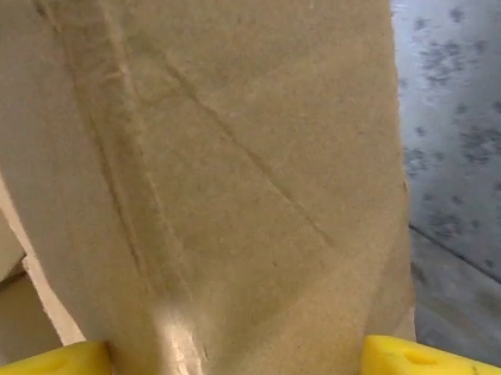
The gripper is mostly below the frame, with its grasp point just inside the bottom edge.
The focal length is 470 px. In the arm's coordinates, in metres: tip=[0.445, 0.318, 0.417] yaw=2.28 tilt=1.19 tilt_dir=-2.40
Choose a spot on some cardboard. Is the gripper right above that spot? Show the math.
Cardboard: at (254, 127)
Going straight down, the gripper lands at: (235, 361)
Error right in the image ≈ 0.007 m
Error up in the image ≈ 0.015 m
Image right, in the arm's axes = (cos(yaw), sin(yaw)) = (cos(2.28), sin(2.28)) = (-0.651, 0.759)
Image up, in the arm's axes = (-sin(yaw), cos(yaw)) = (-0.759, -0.651)
Move = error right * image right + error up * image up = 0.007 * (-0.651, 0.759) + 0.015 * (-0.759, -0.651) = (-0.016, -0.004) m
New position = tip + move = (0.445, 0.318) + (-0.016, -0.004) = (0.429, 0.314) m
Length of the move = sqrt((-0.016)^2 + (-0.004)^2) = 0.016 m
Lined up (within 0.02 m)? 0.016 < 0.02, so yes
